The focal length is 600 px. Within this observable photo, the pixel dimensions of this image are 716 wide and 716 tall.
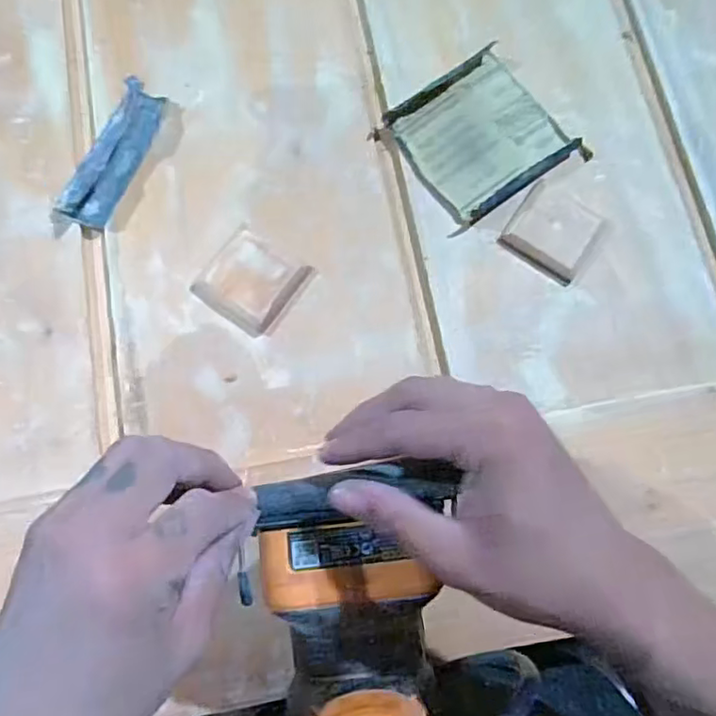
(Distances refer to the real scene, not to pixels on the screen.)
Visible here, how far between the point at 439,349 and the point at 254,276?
0.135 m

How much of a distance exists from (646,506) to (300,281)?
0.265 metres

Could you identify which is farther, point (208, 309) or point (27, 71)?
point (27, 71)

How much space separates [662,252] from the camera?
43.3 centimetres

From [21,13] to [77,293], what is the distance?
23.7 cm

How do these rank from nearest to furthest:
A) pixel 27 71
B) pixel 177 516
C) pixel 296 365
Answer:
pixel 177 516 < pixel 296 365 < pixel 27 71

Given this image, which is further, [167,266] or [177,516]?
[167,266]

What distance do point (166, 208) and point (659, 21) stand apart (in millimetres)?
416

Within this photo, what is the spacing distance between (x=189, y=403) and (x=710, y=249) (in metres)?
0.387

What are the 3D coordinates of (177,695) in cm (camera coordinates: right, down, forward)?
(-10.2, 19.1, 33.9)

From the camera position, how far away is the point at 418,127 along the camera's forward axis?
450 millimetres

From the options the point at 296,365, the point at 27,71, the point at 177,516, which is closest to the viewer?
the point at 177,516

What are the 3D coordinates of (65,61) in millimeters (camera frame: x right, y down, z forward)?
(-225, -228, 463)

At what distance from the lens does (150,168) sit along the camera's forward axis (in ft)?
1.433

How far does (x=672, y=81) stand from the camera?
1.543ft

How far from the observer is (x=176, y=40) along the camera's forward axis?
46.2 cm

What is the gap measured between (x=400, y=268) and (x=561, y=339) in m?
0.121

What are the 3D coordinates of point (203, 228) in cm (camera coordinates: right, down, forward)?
(-10.9, -9.1, 42.3)

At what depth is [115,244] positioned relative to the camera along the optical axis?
0.425 meters

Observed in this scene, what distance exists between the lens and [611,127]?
0.456 m

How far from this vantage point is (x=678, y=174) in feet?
1.484

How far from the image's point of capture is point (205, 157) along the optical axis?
439 millimetres

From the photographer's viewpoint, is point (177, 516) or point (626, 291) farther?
point (626, 291)
